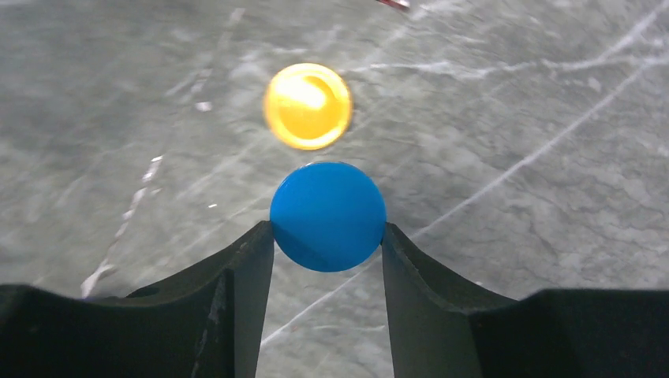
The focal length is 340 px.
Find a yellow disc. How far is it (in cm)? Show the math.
Position in the image: (308, 96)
Edges: (264, 106), (351, 106)
Size in pixels = 351 - 264 = 87 px
Actual size ≈ 5.1 cm
Distance = focal length × actual size / size in pixels = 340 × 5.1 / 87 = 19.9 cm
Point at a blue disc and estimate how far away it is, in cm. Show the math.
Position in the image: (328, 206)
Edges: (270, 216), (386, 216)
Size in pixels = 386 - 270 = 116 px
Actual size ≈ 4.9 cm
Distance = focal length × actual size / size in pixels = 340 × 4.9 / 116 = 14.4 cm
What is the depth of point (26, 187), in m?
0.215
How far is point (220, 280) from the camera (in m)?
0.083
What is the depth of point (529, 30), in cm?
19.5
